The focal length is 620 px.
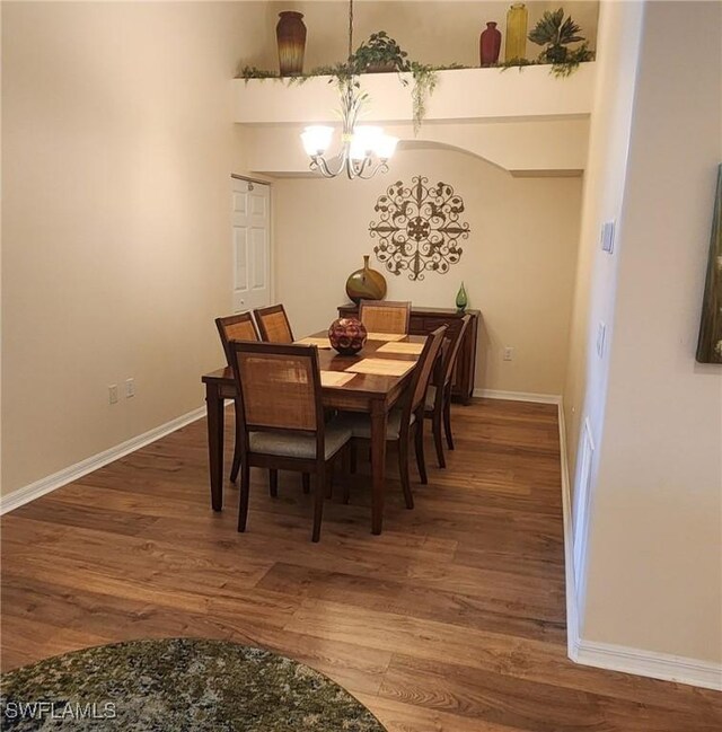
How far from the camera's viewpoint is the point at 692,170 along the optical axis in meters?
1.76

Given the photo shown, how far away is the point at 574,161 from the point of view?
15.1 ft

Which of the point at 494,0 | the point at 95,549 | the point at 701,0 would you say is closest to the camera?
the point at 701,0

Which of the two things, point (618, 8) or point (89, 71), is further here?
point (89, 71)

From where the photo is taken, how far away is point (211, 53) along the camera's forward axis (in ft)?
15.2

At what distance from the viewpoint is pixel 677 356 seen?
1854mm

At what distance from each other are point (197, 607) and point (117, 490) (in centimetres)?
131

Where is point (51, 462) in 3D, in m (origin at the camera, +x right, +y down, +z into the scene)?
(-1.70, 0.53, 3.41)

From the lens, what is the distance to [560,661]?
6.83ft

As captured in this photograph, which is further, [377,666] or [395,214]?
[395,214]

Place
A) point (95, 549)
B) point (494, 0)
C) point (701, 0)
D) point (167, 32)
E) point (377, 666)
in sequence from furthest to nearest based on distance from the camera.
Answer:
1. point (494, 0)
2. point (167, 32)
3. point (95, 549)
4. point (377, 666)
5. point (701, 0)

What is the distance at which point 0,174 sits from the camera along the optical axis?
2932mm

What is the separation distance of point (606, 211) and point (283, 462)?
1761 mm

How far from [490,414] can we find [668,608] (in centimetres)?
308

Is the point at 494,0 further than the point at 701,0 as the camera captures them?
Yes

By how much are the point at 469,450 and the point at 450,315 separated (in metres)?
1.40

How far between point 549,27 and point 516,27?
1.11 ft

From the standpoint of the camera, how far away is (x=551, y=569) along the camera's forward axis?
2.68 m

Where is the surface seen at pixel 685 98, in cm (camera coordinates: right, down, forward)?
(90, -74, 173)

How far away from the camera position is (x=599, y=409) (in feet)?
6.84

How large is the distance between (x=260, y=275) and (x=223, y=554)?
3.46m

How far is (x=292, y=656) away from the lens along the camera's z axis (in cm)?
209

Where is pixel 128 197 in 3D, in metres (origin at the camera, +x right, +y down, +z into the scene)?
(-1.45, -1.04, 3.86)
